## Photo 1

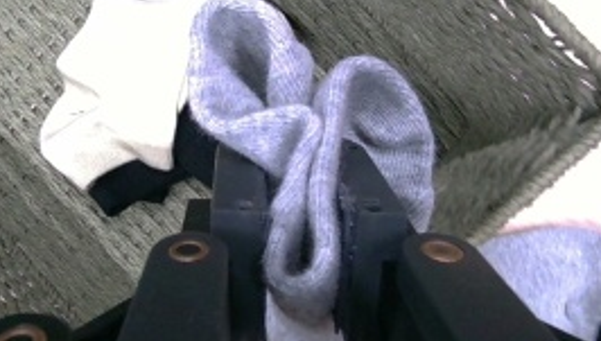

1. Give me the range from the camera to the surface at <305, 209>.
roughly 3.4 inches
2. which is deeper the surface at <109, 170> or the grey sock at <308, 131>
the surface at <109, 170>
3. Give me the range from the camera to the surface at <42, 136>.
roughly 10.4 inches
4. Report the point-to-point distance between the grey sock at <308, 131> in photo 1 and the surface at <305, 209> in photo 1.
roughly 0.6 inches
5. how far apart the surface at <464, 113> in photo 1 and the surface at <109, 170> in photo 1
roughly 7.8 inches
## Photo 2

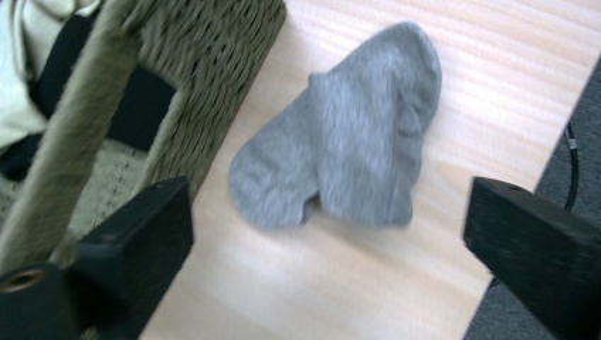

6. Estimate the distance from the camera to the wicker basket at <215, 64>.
roughly 6.3 inches
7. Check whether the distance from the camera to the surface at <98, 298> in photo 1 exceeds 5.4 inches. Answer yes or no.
yes
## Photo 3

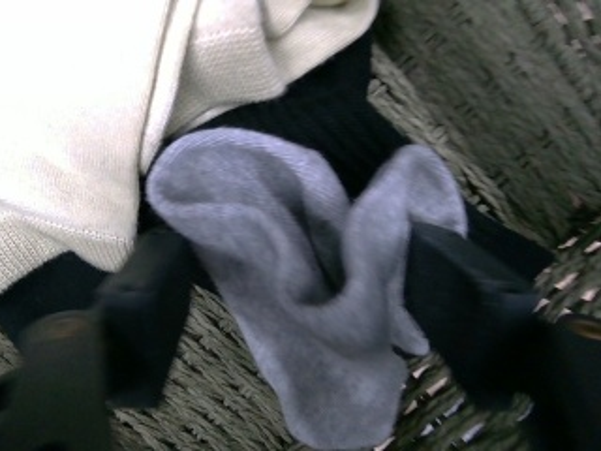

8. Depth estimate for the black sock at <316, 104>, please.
roughly 3.9 inches
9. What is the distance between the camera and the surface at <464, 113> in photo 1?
roughly 11.3 inches
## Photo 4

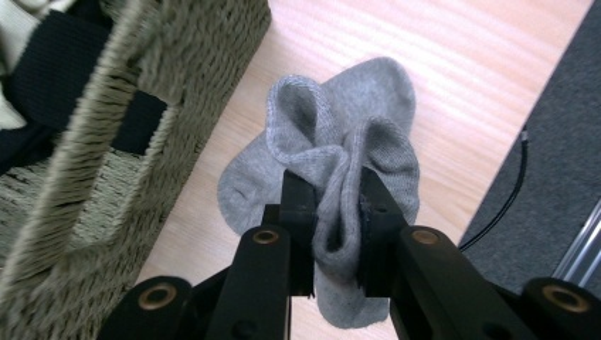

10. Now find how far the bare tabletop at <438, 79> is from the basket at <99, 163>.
roughly 8.2 inches
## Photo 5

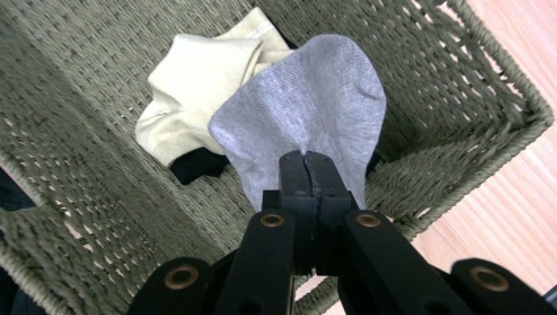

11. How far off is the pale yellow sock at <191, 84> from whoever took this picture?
roughly 8.7 inches
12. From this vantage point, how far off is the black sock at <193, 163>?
roughly 9.1 inches
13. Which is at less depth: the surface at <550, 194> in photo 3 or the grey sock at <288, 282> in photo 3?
the grey sock at <288, 282> in photo 3
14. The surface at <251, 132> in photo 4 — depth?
roughly 8.8 inches
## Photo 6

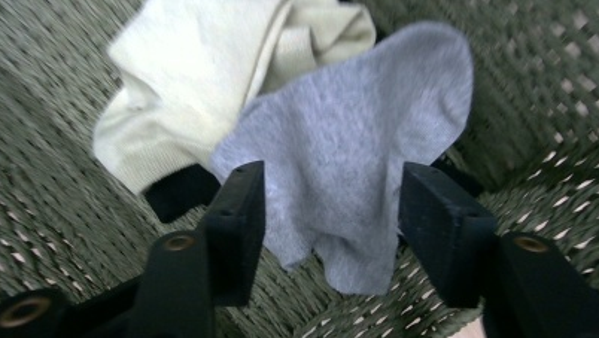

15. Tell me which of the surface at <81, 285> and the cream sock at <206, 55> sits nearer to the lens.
the cream sock at <206, 55>
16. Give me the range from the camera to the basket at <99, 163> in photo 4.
roughly 4.8 inches
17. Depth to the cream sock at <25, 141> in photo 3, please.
roughly 3.7 inches
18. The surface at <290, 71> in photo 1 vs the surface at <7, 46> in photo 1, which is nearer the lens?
the surface at <290, 71> in photo 1
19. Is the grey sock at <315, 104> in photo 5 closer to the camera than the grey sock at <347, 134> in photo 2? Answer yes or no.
yes
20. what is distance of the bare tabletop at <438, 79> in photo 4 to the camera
roughly 8.5 inches
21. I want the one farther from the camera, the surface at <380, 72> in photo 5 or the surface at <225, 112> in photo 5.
the surface at <380, 72> in photo 5
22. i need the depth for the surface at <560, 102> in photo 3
roughly 5.7 inches
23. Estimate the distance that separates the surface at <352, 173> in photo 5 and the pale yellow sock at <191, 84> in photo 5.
roughly 5.6 inches
